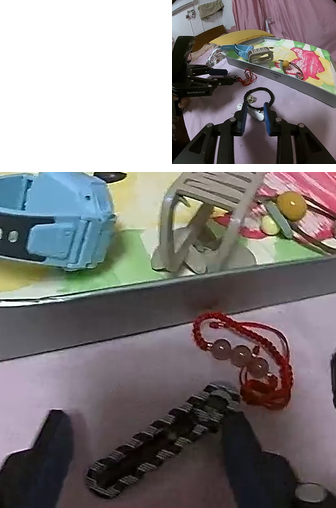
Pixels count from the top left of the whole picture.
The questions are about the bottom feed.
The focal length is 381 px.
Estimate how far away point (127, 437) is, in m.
0.124
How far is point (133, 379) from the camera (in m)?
0.139
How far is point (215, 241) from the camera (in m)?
0.166
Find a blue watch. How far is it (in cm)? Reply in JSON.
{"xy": [5, 223], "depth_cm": 12.8}
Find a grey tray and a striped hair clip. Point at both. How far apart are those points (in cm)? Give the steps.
Grey tray: at (42, 327), depth ~ 12.9 cm
Striped hair clip: at (162, 442), depth ~ 12.1 cm
Difference in the image plane ~ 5.6 cm
Depth difference = 12.9 - 12.1 = 0.8 cm
Straight-line distance = sqrt(difference in the image plane**2 + depth difference**2) = sqrt(5.6**2 + 0.8**2) = 5.7 cm
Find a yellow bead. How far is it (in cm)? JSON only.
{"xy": [292, 204], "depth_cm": 19.0}
